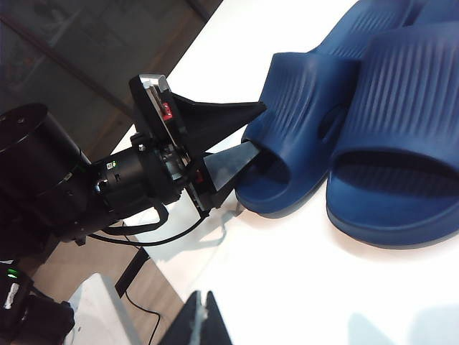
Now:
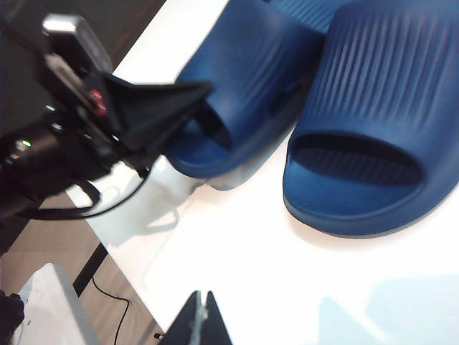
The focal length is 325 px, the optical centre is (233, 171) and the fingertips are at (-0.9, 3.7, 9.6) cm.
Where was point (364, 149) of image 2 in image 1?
[406, 164]
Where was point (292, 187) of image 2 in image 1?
[335, 201]
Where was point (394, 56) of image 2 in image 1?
[430, 77]
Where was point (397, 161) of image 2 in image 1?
[440, 174]
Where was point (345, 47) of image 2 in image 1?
[381, 72]
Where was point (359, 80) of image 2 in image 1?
[398, 101]
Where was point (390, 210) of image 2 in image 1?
[436, 219]
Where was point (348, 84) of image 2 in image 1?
[387, 105]
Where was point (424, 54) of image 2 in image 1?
out of view
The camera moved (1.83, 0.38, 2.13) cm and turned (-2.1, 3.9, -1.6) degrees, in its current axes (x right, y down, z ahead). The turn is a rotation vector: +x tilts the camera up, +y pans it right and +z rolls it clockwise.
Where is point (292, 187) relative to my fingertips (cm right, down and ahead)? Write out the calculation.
Same point in image 1: (335, 201)
Lens distortion: small
Corrected for the turn = (335, 201) rotated by (2.1, -3.9, 1.6) degrees = (310, 191)
Shift in x = 310 − 292 = 18 px
Pixels from centre = 310 − 233 = 77 px
Depth = (focal length × move right − pixels from centre × move ahead) ÷ shift = (325 × 1.83 − 77 × 2.13) ÷ 18 = (594.75 − 164.01) ÷ 18 = 430.74 ÷ 18 = 23.9 cm
Right of the camera = (x − centre x) × depth ÷ focal length = (292 − 233) × 23.9 ÷ 325 = 4.3 cm
Down from the camera = (y − centre y) × depth ÷ focal length = (187 − 171) × 23.9 ÷ 325 = 1.2 cm
Offset = (right, down, depth) − fingertips = (4.3, 1.2, 23.9) − (-0.9, 3.7, 9.6) = (5.2, -2.5, 14.3) cm
Between the fingers? no
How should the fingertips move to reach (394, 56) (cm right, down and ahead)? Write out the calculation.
Same point in image 1: (430, 77)
Lens distortion: small
Corrected for the turn = (430, 77) rotated by (2.1, -3.9, 1.6) degrees = (405, 73)
Shift in y = 73 − 56 = 17 px
Pixels from centre = 73 − 171 = -98 px
Depth = (focal length × move down − pixels from centre × move ahead) ÷ shift = (325 × 0.38 − (-98) × 2.13) ÷ 17 = (123.5 − (-208.74)) ÷ 17 = 332.24 ÷ 17 = 19.5 cm
Right of the camera = (x − centre x) × depth ÷ focal length = (394 − 233) × 19.5 ÷ 325 = 9.7 cm
Down from the camera = (y − centre y) × depth ÷ focal length = (56 − 171) × 19.5 ÷ 325 = -6.9 cm
Offset = (right, down, depth) − fingertips = (9.7, -6.9, 19.5) − (-0.9, 3.7, 9.6) = (10.6, -10.6, 9.9) cm
Between the fingers? no
